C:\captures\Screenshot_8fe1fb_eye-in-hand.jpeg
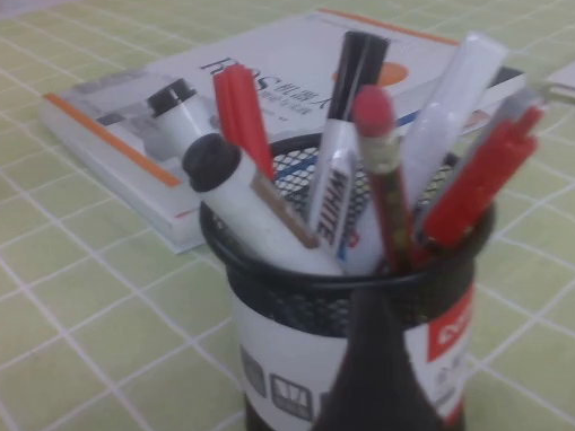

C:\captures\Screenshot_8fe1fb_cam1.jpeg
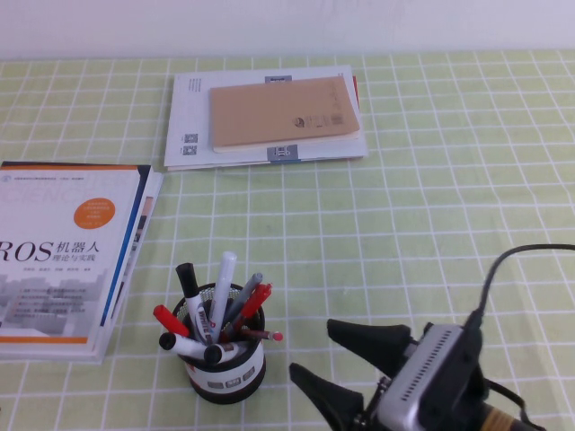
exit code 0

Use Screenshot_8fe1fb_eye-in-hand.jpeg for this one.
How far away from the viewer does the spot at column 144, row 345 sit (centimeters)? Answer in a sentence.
The camera is 31.0 cm from the spot at column 144, row 345.
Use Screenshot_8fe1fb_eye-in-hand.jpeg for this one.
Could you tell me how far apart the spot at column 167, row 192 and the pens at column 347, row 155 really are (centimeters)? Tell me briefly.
Around 16.4 cm.
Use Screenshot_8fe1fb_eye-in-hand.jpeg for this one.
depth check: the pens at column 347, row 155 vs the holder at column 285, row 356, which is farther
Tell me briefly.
Farther: the pens
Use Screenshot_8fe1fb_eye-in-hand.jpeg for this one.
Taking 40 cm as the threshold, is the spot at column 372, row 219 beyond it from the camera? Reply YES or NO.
NO
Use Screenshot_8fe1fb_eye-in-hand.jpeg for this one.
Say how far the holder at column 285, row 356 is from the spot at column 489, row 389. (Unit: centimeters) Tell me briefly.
approx 11.0 cm
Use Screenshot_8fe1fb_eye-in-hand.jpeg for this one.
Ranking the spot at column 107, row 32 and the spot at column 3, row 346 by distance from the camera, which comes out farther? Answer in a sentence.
I'd go with the spot at column 107, row 32.
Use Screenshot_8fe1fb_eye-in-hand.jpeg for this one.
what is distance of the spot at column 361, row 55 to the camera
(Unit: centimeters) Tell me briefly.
Maybe 23.4 cm.
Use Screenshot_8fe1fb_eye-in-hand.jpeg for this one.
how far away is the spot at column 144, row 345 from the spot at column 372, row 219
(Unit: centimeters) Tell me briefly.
Estimated: 13.6 cm.
